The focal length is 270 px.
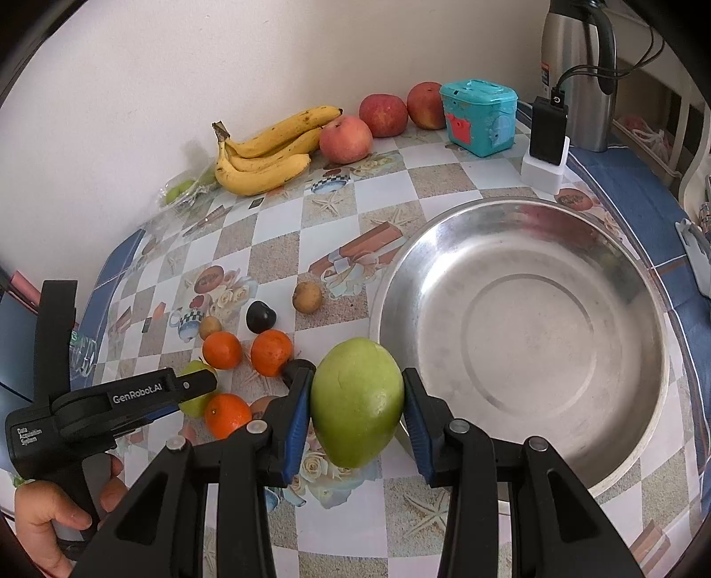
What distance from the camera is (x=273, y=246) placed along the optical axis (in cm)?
29.2

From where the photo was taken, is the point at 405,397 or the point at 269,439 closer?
the point at 269,439

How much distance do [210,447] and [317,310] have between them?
17.0 cm

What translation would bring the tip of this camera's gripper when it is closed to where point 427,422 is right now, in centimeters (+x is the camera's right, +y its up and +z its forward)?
(2.2, 0.0, -5.1)

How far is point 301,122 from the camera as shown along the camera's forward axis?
0.33m

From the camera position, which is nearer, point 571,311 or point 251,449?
point 251,449

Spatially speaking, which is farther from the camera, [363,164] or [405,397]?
[363,164]

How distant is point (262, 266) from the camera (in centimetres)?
28.4

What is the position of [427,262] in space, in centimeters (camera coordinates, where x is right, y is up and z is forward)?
(5.6, 3.4, 20.3)

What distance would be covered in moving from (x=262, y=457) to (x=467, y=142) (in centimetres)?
35.9

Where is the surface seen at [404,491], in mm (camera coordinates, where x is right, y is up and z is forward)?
(32, -119, 145)

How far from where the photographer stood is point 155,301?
0.33m

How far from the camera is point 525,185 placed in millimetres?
236

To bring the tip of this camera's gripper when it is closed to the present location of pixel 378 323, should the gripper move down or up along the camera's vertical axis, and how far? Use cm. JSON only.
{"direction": "up", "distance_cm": 2.5}

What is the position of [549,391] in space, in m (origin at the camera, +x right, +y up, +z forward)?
(0.133, -0.058, 0.145)

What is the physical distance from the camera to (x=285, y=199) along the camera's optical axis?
0.33 m

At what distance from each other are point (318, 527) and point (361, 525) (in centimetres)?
3.1

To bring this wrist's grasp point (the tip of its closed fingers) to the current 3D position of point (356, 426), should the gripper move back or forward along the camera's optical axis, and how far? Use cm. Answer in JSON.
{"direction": "back", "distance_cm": 3.9}

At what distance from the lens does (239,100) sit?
0.34 metres

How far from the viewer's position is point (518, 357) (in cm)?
16.4

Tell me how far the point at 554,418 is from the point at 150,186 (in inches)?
30.30

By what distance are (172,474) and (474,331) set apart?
19.2 cm

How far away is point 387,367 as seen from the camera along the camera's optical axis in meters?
0.10

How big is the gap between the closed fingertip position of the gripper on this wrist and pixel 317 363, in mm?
85

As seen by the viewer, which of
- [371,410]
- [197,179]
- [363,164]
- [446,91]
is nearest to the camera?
[371,410]

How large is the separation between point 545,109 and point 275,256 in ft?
1.06

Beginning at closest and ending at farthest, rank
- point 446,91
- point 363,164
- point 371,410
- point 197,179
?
point 371,410 < point 446,91 < point 363,164 < point 197,179
